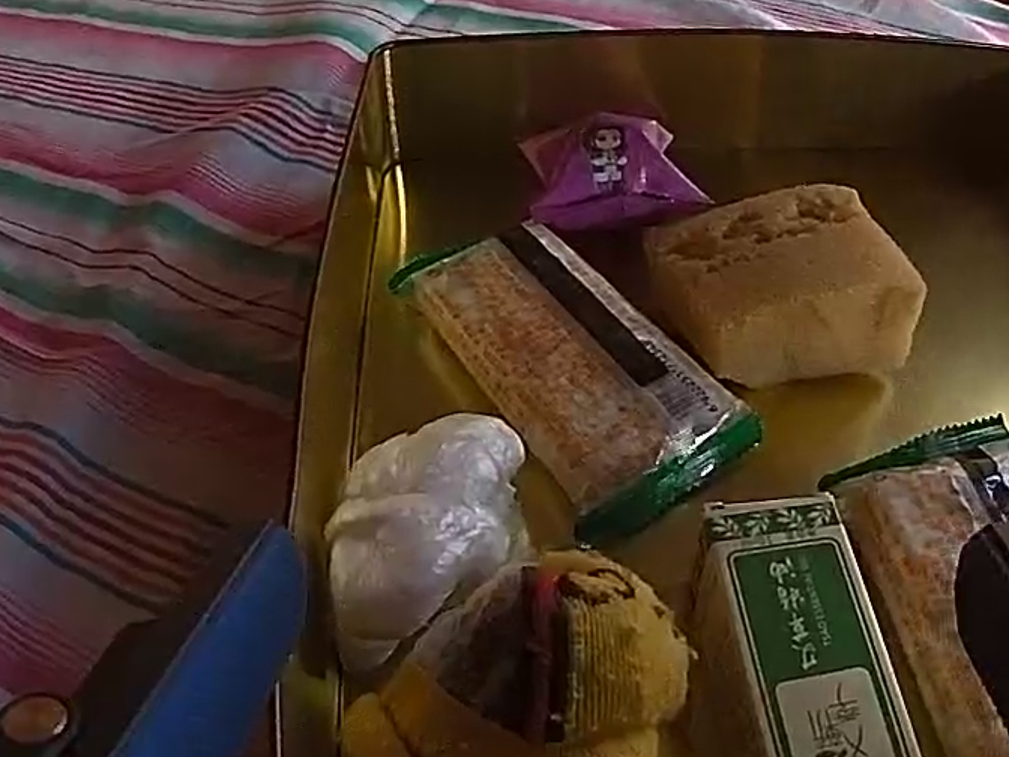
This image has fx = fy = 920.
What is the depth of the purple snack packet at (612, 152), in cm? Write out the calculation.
Actual span ≈ 3.8 cm
Endpoints: (608, 113), (620, 224)
Span in pixels = sqrt((620 - 608)^2 + (224 - 113)^2) = 112 px
Depth = focal length * actual span / span in pixels = 920 * 3.8 / 112 = 31.2 cm
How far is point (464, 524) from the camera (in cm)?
19.0
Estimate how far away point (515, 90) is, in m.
0.327
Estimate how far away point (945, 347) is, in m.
0.289
